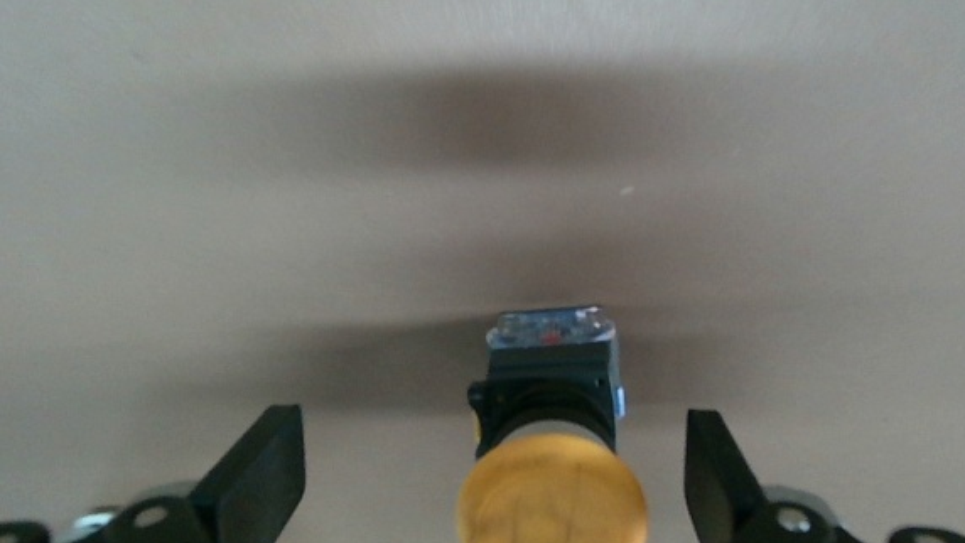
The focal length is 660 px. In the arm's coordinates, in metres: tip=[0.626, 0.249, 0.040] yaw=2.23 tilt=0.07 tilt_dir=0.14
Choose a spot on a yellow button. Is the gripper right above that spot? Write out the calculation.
Yellow button: at (552, 516)
Going straight down, the gripper lands at: (501, 427)
Offset right in the image ~ 0.013 m
Offset up in the image ~ 0.002 m
Image right, in the arm's axes = (cos(yaw), sin(yaw)) = (cos(2.23), sin(2.23)) = (-0.612, 0.790)
Image up, in the arm's axes = (-sin(yaw), cos(yaw)) = (-0.790, -0.612)
Move = offset right * image right + offset up * image up = 0.013 * (-0.612, 0.790) + 0.002 * (-0.790, -0.612) = (-0.010, 0.009) m
Goal = tip + move = (0.626, 0.249) + (-0.010, 0.009) = (0.616, 0.258) m
Length of the move = sqrt((-0.010)**2 + 0.009**2) = 0.013 m
Lined up (within 0.02 m)? 0.013 < 0.02, so yes
